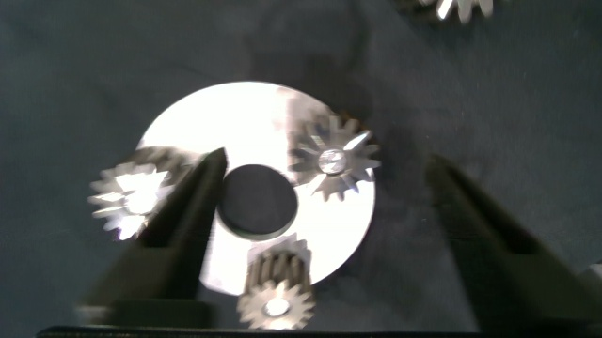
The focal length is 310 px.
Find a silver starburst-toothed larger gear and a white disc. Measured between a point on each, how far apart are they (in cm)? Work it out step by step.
Silver starburst-toothed larger gear: at (277, 304), depth: about 17.1 cm
White disc: at (243, 116), depth: about 15.7 cm
Gap across the image: about 10.5 cm
Depth gap = 17.1 - 15.7 = 1.4 cm
Straight-line distance = sqrt(gap across the image^2 + depth gap^2) = sqrt(10.5^2 + 1.4^2) = 10.6 cm
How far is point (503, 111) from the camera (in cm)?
16.9
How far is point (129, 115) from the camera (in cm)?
16.1
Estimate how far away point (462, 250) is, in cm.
9.6
